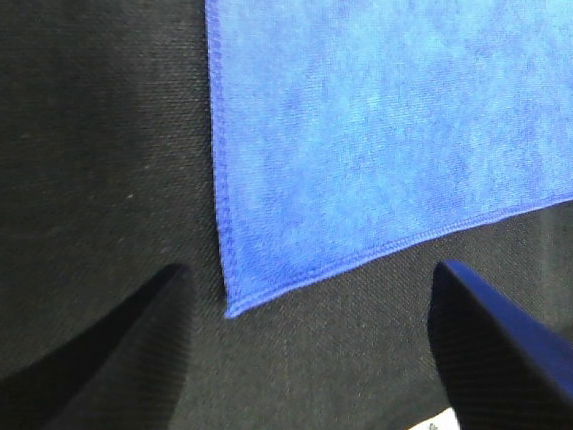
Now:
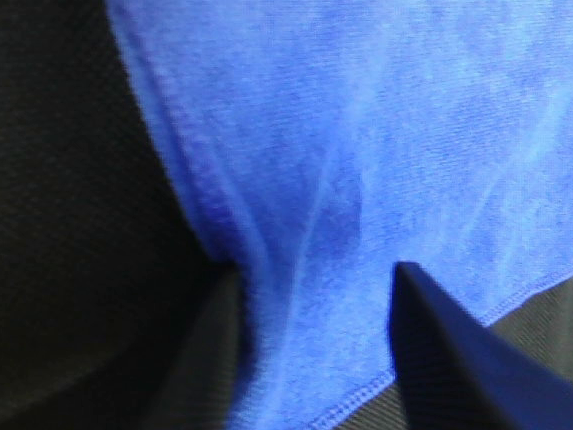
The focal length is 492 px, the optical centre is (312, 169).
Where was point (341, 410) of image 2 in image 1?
[362, 258]
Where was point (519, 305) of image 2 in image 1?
[497, 221]
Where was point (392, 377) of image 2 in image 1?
[398, 247]
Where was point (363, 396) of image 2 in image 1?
[377, 253]
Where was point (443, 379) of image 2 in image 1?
on the gripper
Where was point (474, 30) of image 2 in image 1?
[437, 16]
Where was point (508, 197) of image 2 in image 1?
[476, 135]
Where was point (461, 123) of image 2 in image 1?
[434, 76]
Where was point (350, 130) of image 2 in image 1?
[359, 68]
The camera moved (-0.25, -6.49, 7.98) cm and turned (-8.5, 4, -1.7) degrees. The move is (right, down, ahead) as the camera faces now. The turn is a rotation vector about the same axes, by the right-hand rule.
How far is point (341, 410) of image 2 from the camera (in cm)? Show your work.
In image 1: (362, 258)
Lens distortion: small
Without the rotation = (362, 258) rotated by (8.5, -4, 1.7) degrees = (325, 185)
Disparity in y = 185 - 410 = -225 px
Pixels from centre = 185 - 169 = 16 px
Depth = (focal length · move down - pixels from centre · move ahead) / disparity = (492 · (-6.49) - 16 · 7.98) / (-225) = (-3193.08 - 127.68) / (-225) = -3320.76 / (-225) = 14.8 cm
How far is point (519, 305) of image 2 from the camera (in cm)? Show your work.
In image 1: (497, 221)
Lens distortion: small
Without the rotation = (497, 221) rotated by (8.5, -4, 1.7) degrees = (457, 152)
Disparity in y = 152 - 305 = -153 px
Pixels from centre = 152 - 169 = -17 px
Depth = (focal length · move down - pixels from centre · move ahead) / disparity = (492 · (-6.49) - (-17) · 7.98) / (-153) = (-3193.08 - (-135.66)) / (-153) = -3057.42 / (-153) = 20.0 cm
